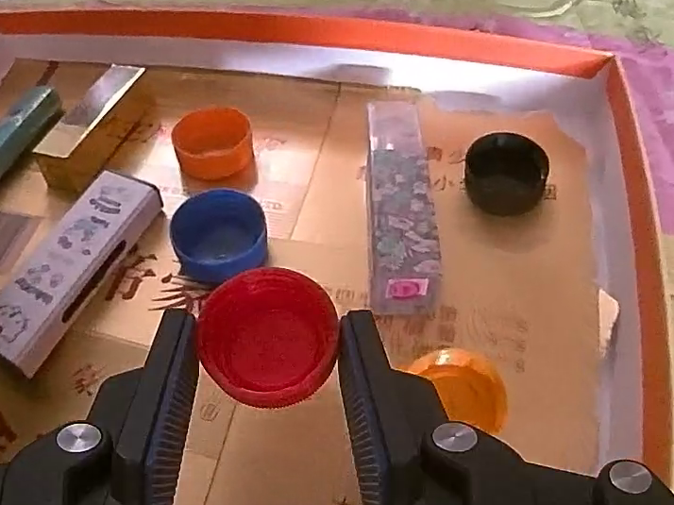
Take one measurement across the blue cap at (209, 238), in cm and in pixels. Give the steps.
True size ~ 3.0 cm
Opposite edges: (173, 249), (266, 223)
Apparent size = sqrt((266 - 173)**2 + (249 - 223)**2) = 97 px
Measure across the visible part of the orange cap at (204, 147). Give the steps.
True size ~ 3.1 cm
Opposite edges: (174, 151), (253, 143)
Apparent size = sqrt((253 - 174)**2 + (151 - 143)**2) = 79 px
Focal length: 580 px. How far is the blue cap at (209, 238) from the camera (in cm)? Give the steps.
Distance = focal length * true size / apparent size = 580 * 3.0 / 97 = 17.9 cm
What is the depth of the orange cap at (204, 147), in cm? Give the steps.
Distance = focal length * true size / apparent size = 580 * 3.1 / 79 = 22.8 cm
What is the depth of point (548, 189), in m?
0.191
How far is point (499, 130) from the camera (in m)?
0.213
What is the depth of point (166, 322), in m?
0.112
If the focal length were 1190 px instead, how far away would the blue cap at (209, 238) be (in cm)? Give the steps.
Distance = focal length * true size / apparent size = 1190 * 3.0 / 97 = 36.8 cm
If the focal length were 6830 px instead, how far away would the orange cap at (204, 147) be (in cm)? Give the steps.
Distance = focal length * true size / apparent size = 6830 * 3.1 / 79 = 268.0 cm
